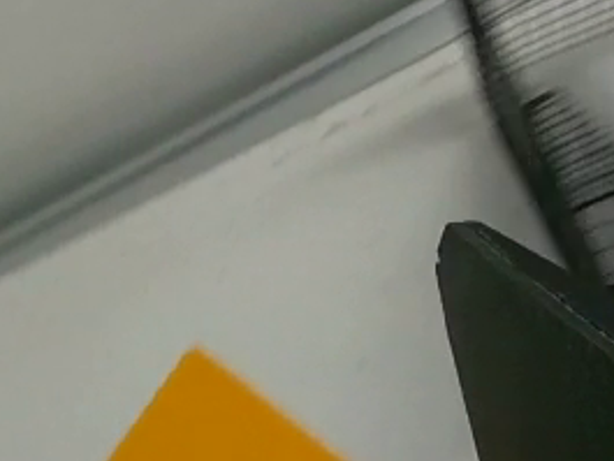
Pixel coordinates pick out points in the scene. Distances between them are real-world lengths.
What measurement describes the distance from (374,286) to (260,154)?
0.127m

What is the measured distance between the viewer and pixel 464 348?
0.467ft

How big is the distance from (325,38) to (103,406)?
0.300 metres

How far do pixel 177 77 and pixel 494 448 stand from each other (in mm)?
520

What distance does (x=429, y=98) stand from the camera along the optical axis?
0.595 m

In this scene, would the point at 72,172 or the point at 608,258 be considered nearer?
the point at 608,258

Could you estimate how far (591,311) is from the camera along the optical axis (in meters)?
0.104

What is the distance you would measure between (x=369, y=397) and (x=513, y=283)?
438 mm

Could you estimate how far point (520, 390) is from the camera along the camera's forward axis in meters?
0.118

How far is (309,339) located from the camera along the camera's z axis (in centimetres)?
56.9

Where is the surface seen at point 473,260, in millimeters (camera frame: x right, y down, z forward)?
(24, 4, 134)

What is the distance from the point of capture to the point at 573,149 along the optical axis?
1.800ft

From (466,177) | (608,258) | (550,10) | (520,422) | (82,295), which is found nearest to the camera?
(520,422)

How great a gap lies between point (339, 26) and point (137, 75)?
0.149 meters

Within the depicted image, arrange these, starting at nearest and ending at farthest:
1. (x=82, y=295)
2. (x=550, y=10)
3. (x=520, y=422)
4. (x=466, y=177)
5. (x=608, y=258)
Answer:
(x=520, y=422) < (x=550, y=10) < (x=608, y=258) < (x=466, y=177) < (x=82, y=295)

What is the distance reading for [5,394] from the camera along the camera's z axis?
2.041 feet

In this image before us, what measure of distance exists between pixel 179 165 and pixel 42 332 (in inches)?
6.07

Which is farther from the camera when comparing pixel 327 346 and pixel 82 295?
pixel 82 295

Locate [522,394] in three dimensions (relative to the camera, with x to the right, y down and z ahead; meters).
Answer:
(0.026, 0.020, 0.118)

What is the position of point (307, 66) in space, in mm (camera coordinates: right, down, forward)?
(-1, -121, 649)

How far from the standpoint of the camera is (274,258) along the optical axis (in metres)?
0.593

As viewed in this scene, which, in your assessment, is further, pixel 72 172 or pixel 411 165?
pixel 72 172

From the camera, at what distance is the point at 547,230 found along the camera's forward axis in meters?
0.532
